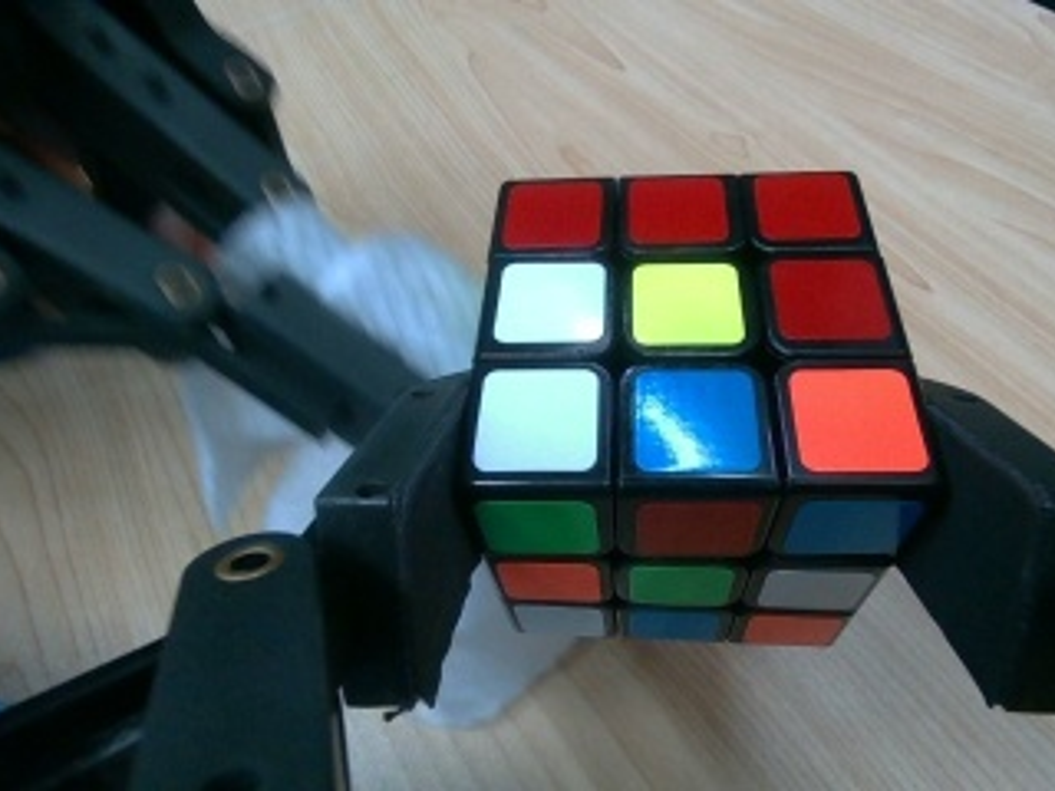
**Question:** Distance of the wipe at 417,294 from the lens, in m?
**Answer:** ~0.112 m

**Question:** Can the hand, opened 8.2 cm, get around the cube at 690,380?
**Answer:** Yes

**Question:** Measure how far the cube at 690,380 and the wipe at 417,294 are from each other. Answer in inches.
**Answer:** ~2.1 in

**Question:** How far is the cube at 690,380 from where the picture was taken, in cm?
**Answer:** ~7.7 cm

